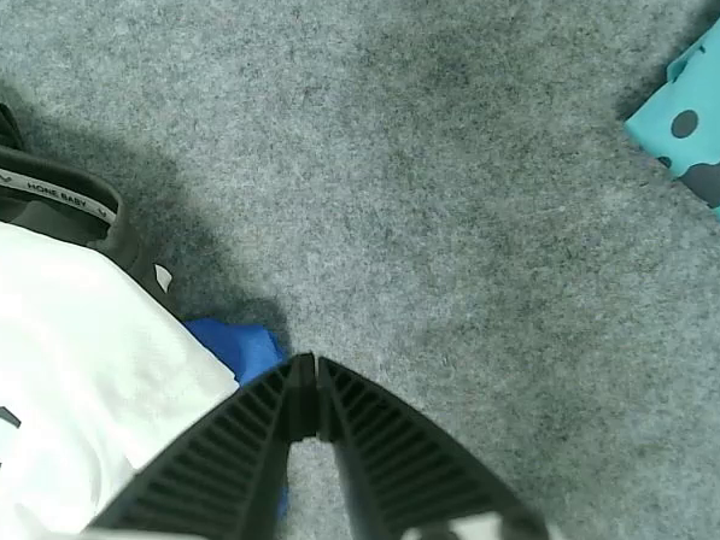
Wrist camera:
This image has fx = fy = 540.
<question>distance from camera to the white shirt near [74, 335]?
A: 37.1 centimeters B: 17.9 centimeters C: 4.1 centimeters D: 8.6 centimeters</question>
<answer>B</answer>
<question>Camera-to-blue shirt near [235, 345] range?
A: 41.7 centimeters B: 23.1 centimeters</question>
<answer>B</answer>
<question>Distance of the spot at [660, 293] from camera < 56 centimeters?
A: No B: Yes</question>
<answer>B</answer>
